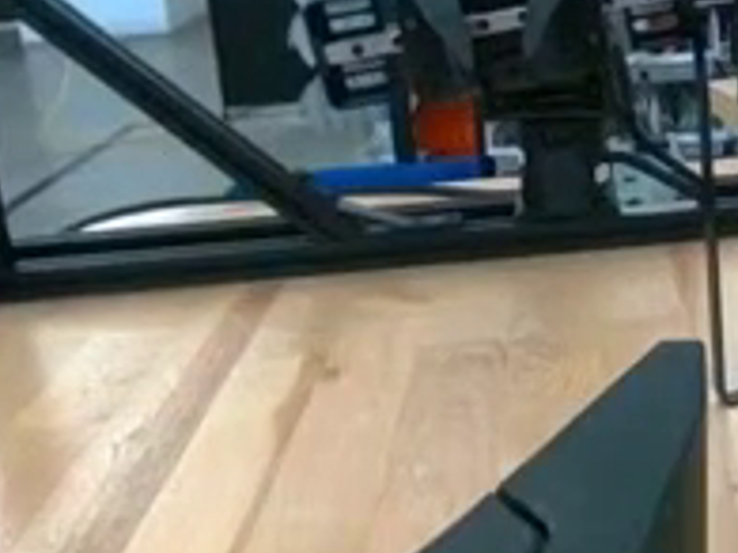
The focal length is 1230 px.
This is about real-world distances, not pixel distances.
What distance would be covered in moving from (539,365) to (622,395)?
1.733ft

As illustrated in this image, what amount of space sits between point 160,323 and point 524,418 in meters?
0.27

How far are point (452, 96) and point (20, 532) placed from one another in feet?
0.83

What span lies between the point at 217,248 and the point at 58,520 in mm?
281

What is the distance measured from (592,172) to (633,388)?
67.3 cm

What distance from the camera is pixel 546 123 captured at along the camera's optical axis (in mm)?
743

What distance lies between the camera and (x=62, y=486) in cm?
57.4

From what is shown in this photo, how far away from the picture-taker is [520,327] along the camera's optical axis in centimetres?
66.0

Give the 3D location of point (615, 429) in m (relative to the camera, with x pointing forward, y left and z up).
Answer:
(0.085, -0.017, -0.011)

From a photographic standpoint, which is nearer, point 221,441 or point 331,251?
point 221,441

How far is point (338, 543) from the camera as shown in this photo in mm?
493

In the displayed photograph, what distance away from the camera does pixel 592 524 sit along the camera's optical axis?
0.231 ft

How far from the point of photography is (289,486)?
54.2cm

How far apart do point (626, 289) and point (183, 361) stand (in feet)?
0.78

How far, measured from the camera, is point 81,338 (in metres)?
0.74

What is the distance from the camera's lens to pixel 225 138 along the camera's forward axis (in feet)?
2.53

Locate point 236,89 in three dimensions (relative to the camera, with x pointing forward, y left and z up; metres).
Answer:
(4.267, 0.413, 0.627)

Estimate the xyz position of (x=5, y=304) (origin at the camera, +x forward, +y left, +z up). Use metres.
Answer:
(0.817, 0.209, -0.015)

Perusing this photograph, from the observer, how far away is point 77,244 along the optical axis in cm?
85.5
